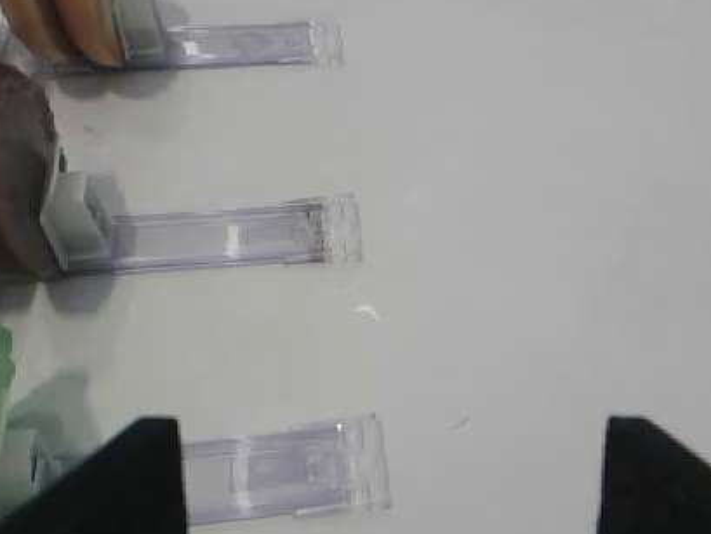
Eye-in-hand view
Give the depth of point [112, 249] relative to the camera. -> 37.4 cm
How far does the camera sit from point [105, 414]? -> 32.9 cm
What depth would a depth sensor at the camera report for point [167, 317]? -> 36.0 cm
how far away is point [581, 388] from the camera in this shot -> 34.0 cm
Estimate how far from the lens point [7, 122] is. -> 31.5 cm
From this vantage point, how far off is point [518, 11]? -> 50.5 cm
